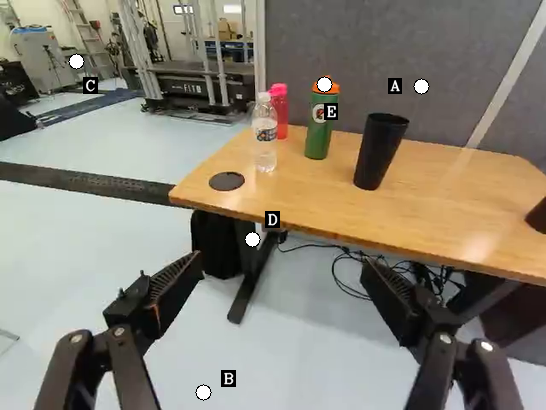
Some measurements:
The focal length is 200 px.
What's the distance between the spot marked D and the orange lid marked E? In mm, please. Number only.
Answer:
671
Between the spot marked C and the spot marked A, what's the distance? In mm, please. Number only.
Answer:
6472
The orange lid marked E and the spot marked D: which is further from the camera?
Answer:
spot marked D
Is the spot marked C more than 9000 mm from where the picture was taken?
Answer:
no
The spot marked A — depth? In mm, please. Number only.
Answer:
706
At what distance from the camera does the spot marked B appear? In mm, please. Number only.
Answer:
732
